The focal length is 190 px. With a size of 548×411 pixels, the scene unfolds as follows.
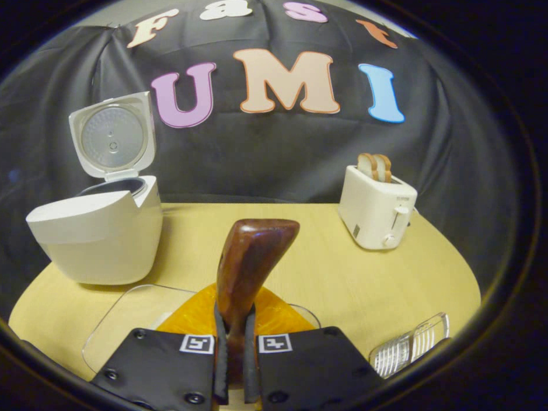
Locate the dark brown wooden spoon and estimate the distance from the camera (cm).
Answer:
[250,268], 7.7 cm

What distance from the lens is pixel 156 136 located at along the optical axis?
603mm

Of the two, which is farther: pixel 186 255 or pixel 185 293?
pixel 186 255

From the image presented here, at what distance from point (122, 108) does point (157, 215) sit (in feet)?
1.02

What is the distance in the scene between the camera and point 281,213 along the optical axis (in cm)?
55.7

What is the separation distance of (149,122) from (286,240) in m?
0.44

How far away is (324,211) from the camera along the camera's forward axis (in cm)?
58.1

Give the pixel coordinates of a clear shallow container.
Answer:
(124,317)

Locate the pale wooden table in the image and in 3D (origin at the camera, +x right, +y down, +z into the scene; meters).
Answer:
(305, 274), at (0.065, 0.146, 0.330)

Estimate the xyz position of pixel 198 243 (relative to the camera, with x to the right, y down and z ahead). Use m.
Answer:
(-0.171, 0.100, 0.397)

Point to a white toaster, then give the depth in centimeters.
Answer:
[375, 206], 36.7 centimeters

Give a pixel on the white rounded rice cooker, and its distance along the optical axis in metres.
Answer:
(98,232), 0.156 metres

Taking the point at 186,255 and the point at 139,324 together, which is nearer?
the point at 139,324

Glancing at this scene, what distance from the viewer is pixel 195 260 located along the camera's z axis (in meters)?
0.34

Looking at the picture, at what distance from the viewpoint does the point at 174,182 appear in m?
0.69

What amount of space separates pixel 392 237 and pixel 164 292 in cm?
49.6

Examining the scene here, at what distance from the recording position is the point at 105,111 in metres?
0.25

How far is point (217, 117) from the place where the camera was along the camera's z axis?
23.12 inches

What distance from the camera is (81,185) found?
0.47 meters

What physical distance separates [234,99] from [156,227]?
0.55 metres

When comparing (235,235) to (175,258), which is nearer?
(235,235)

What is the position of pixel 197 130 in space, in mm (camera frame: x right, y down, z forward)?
(-273, -324, 607)
